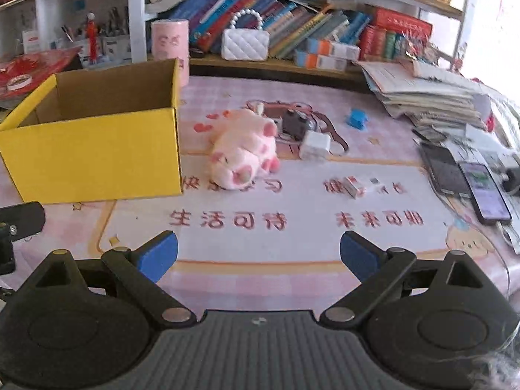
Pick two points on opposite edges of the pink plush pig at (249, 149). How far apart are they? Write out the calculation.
Actual size: about 8.3 cm
Endpoints: (213, 149), (275, 149)
Apparent size = 275 - 213 = 62 px
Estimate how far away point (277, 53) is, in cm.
76.2
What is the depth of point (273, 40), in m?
0.74
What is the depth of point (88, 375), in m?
0.03
